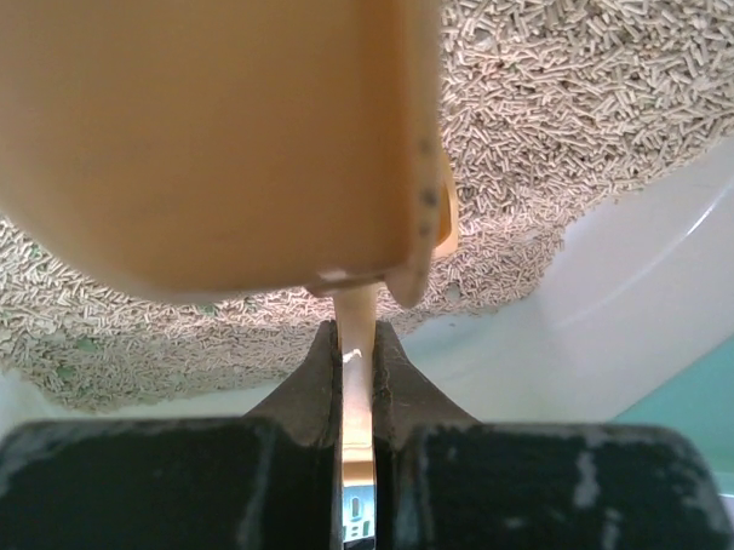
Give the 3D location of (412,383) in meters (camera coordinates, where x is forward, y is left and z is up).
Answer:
(0.100, -0.010, -0.023)

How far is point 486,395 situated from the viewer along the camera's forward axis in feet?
1.140

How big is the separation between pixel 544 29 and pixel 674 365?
6.25 inches

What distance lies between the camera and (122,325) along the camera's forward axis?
0.230m

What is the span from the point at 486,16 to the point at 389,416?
0.399 ft

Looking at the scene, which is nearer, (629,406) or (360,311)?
(360,311)

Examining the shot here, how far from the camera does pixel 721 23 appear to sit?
0.136m

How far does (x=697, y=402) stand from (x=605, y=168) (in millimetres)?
107

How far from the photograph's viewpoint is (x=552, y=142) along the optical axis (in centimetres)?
18.1

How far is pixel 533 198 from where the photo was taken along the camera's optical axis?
0.200 meters

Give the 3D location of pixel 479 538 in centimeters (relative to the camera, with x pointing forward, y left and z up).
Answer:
(3.7, -0.9, -2.1)

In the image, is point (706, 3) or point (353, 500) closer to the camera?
point (706, 3)

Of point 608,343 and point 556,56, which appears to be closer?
point 556,56

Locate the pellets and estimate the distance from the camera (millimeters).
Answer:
(557,102), 166 millimeters

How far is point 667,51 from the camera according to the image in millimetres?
145

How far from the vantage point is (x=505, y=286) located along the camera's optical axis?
27.7 centimetres

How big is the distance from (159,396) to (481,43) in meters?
0.280

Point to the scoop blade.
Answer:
(207,126)

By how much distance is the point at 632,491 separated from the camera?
0.032 metres
